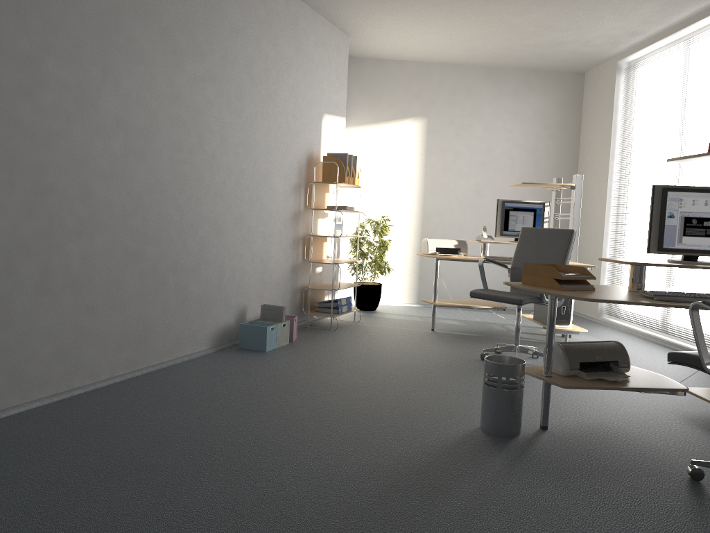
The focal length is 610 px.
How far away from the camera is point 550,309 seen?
315cm

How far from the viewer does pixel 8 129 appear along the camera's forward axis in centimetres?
297

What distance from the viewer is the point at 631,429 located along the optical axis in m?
3.27

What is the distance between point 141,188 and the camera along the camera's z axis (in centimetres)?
384

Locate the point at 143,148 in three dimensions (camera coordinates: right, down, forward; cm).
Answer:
(-132, -73, 382)

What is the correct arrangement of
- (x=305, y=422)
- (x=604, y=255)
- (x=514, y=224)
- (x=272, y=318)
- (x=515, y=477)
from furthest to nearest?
1. (x=604, y=255)
2. (x=514, y=224)
3. (x=272, y=318)
4. (x=305, y=422)
5. (x=515, y=477)

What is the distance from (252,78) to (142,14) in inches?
49.9

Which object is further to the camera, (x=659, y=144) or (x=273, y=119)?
(x=659, y=144)

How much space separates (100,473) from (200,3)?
3.19m

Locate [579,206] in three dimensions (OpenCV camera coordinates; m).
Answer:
(2.14, -0.57, 5.85)

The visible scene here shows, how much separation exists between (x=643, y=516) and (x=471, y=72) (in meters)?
6.21

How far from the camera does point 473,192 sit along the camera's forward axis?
301 inches

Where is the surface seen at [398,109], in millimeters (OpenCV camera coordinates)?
(528, -1914, 7495)

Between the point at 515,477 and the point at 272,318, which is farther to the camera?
the point at 272,318

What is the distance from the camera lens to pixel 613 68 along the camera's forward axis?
22.8 ft

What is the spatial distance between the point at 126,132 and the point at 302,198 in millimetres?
2352

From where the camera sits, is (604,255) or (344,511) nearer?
(344,511)

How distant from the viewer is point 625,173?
6895 mm

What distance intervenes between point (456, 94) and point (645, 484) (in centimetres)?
581

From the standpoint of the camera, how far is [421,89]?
24.6 ft

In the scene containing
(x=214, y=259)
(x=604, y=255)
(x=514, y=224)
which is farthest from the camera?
(x=604, y=255)

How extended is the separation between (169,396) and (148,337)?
65cm

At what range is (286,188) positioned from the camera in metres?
5.56
